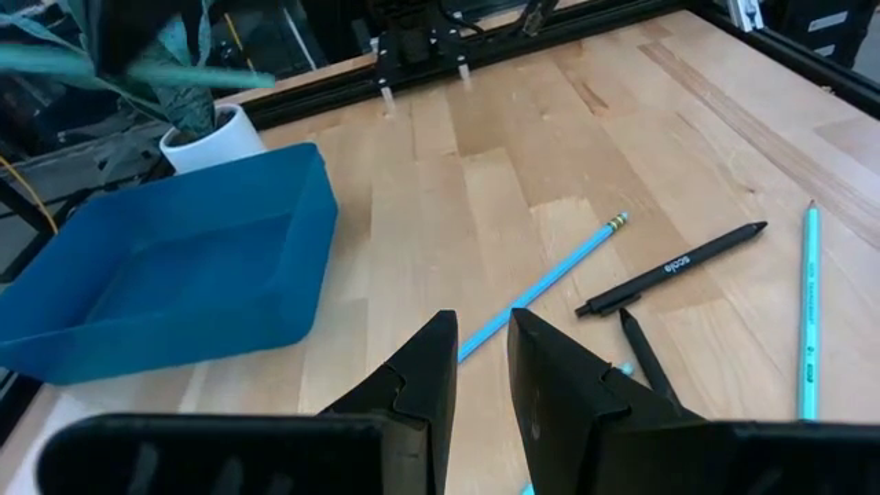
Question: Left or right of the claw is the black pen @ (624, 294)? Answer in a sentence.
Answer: The lateral correction needed for the black pen @ (624, 294) is to the right.

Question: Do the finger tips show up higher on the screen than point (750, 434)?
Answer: Yes.

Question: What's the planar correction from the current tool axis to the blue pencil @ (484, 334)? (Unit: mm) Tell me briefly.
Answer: Shift 16 mm to the right and 97 mm down.

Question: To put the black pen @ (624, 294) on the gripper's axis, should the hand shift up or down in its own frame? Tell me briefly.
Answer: Move the gripper down.

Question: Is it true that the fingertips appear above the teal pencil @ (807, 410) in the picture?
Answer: Yes.

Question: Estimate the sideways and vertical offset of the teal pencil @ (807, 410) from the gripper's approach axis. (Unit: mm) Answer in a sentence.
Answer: It's 168 mm to the right and 92 mm down in the gripper's frame.

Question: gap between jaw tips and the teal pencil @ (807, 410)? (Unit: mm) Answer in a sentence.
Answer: The gap between the jaw tips and the teal pencil @ (807, 410) is about 208 mm.

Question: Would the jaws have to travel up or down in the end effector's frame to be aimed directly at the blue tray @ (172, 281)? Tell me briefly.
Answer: Shift down.

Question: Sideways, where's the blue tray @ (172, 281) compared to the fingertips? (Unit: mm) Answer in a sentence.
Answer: Compared with the fingertips, the blue tray @ (172, 281) sits off to the side by 272 mm to the left.

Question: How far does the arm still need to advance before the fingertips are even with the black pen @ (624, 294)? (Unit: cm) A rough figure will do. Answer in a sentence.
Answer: Projected onto the approach axis, the distance from the fingertips to the black pen @ (624, 294) comes to 16 cm.

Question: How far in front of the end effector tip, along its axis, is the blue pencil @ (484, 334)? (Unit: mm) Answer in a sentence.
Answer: The approach-axis offset between the TCP and the blue pencil @ (484, 334) is 162 mm.

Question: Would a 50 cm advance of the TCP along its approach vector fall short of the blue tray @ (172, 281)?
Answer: No.

